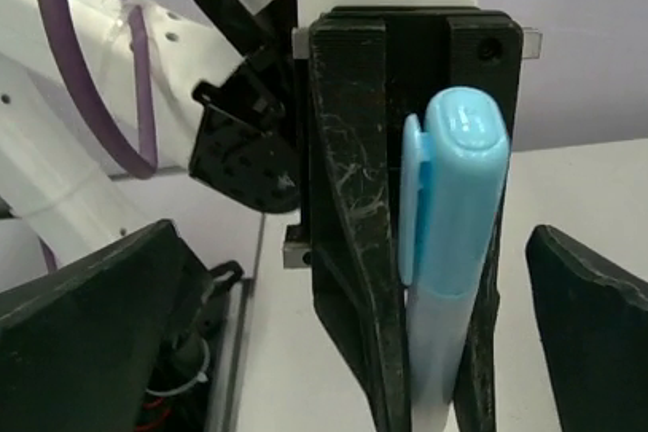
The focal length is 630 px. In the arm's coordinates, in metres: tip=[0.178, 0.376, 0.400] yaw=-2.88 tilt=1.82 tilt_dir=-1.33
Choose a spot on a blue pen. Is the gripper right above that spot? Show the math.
Blue pen: pixel (454, 168)
Going straight down, the gripper lands at: (363, 316)
Gap right in the picture ≈ 0.022 m
Gap up in the picture ≈ -0.021 m (as if seen from straight overhead; perspective puts the point's pixel above the landing spot)
Picture right, in the arm's axes = (cos(yaw), sin(yaw)) = (cos(-2.88), sin(-2.88)) = (-0.966, -0.259)
Picture up, in the arm's axes = (-sin(yaw), cos(yaw)) = (0.259, -0.966)
Move = gap right × picture right + gap up × picture up = 0.022 × (-0.966, -0.259) + (-0.021) × (0.259, -0.966) = (-0.027, 0.015) m
Target = tip + move = (0.178, 0.376) + (-0.027, 0.015) = (0.151, 0.391) m
Distance to move = √((-0.027)² + 0.015²) = 0.031 m
Lined up (within 0.02 m)? 0.031 ≥ 0.02, so no
